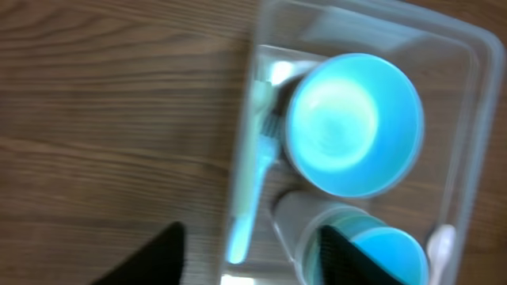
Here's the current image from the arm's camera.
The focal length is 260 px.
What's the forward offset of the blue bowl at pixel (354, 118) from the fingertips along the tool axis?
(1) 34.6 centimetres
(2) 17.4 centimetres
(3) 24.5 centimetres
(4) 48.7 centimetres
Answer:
(2) 17.4 centimetres
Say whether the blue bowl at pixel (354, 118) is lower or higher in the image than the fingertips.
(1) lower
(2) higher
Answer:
(2) higher
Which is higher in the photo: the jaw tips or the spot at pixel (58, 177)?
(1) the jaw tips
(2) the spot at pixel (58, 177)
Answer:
(2) the spot at pixel (58, 177)
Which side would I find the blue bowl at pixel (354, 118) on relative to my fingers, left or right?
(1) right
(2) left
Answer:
(1) right
